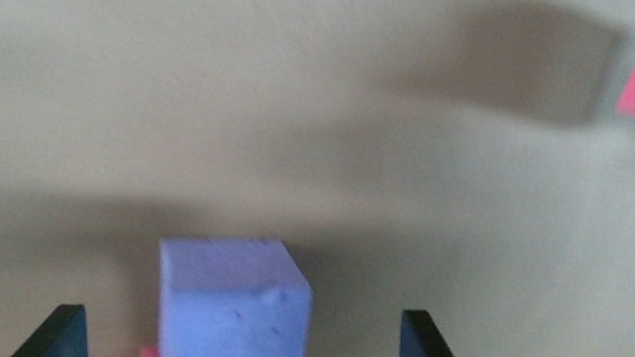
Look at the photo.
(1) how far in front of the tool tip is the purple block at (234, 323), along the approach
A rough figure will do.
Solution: ~2 inches
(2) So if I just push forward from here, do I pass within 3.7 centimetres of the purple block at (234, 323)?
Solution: yes
